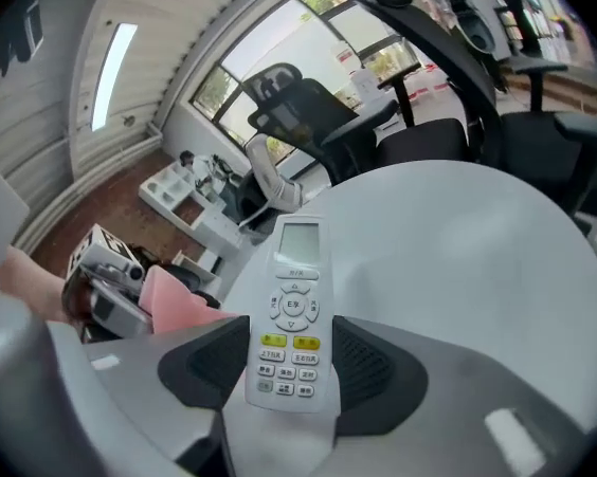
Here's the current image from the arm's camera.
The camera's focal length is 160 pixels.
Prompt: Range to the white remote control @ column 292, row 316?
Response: 9.2 cm.

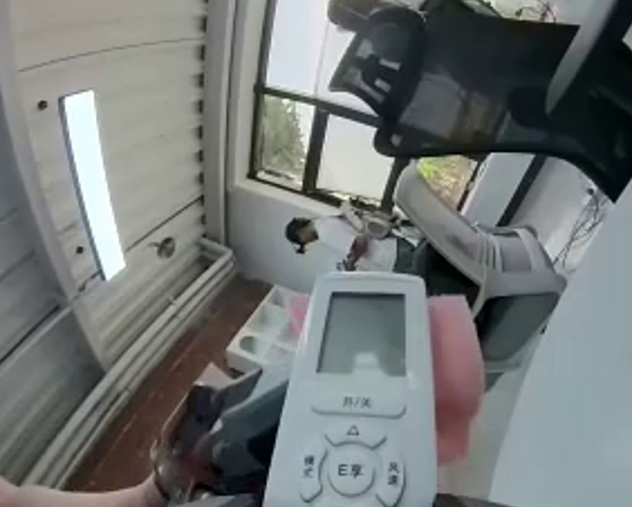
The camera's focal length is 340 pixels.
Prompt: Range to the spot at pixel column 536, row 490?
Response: 17.3 cm.

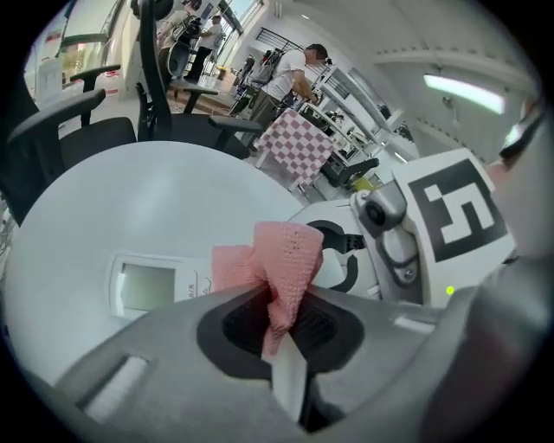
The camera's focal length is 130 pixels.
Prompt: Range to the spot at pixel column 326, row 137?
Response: 110.2 cm.

